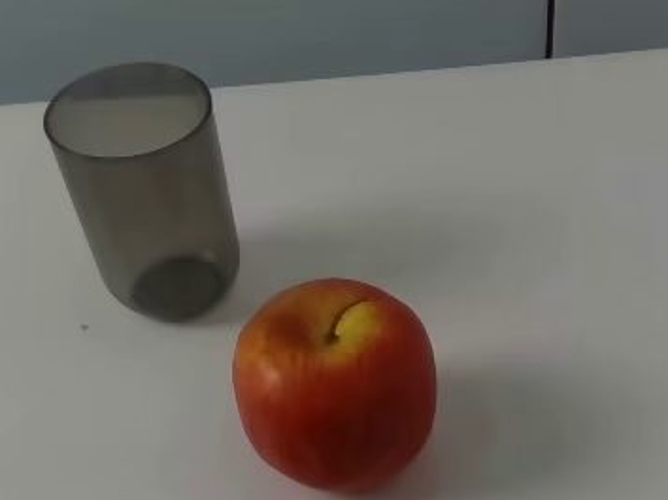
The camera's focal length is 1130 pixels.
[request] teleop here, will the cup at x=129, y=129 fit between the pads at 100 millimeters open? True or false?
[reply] True.
